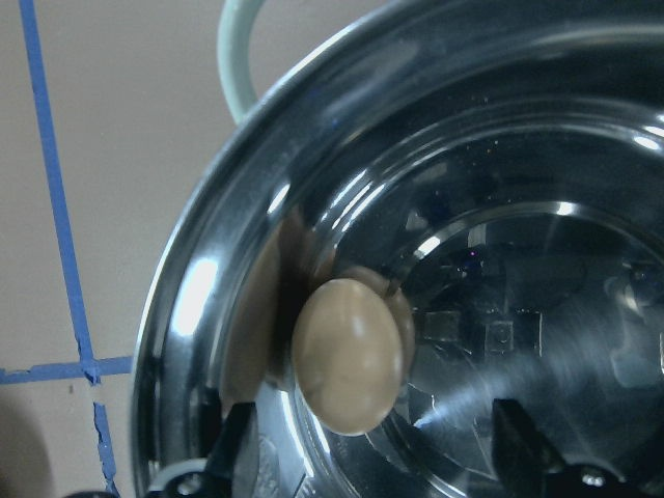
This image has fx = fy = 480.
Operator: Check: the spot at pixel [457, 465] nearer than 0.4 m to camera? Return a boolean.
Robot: true
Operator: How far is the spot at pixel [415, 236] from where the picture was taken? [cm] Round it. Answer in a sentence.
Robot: Looking through the camera, the spot at pixel [415, 236] is about 20 cm away.
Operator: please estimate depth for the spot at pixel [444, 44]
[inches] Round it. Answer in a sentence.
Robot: The distance between the lens and the spot at pixel [444, 44] is 5 in.
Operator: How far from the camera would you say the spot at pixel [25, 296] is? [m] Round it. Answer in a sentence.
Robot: From where the picture was taken, the spot at pixel [25, 296] is about 0.30 m away.
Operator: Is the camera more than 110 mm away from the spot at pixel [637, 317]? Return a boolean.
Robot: true
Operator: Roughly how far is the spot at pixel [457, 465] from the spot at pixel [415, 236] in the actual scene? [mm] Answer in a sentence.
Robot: Taking depth into account, the spot at pixel [457, 465] and the spot at pixel [415, 236] are 102 mm apart.
